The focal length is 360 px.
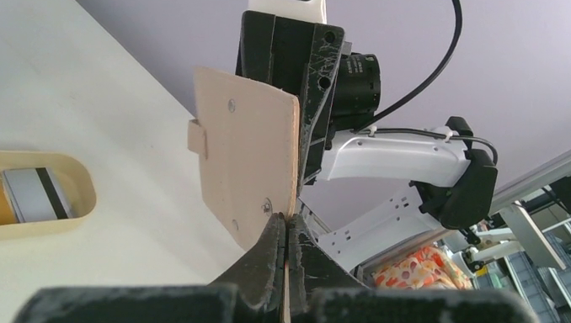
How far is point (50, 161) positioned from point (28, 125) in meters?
0.081

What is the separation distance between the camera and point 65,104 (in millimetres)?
589

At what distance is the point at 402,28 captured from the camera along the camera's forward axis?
70.9 centimetres

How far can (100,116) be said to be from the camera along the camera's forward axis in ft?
2.064

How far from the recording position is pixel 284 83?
24.3 centimetres

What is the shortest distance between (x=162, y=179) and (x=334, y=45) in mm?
492

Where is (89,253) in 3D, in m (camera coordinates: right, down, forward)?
(-0.260, 0.123, 0.478)

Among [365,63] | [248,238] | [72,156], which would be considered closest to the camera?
[248,238]

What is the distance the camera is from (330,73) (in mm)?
237

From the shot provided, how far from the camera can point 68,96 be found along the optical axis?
23.75 inches

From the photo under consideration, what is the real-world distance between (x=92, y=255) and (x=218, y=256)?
8.47 inches

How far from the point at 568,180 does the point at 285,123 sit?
1066 millimetres

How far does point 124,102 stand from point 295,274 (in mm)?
691

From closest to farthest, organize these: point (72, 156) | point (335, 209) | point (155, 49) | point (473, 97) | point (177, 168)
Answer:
point (72, 156) → point (177, 168) → point (473, 97) → point (155, 49) → point (335, 209)

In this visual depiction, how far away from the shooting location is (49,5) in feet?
2.278

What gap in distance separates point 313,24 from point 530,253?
1158 mm

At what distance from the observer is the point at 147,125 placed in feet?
2.301

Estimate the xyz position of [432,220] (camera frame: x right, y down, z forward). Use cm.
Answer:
(19.9, 8.1, 48.2)

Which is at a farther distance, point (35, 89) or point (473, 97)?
point (473, 97)

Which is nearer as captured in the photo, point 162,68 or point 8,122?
point 8,122

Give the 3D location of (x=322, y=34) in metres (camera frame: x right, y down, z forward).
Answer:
(0.024, -0.083, 0.239)

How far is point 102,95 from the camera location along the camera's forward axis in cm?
66.1

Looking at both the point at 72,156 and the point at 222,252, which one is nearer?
the point at 72,156
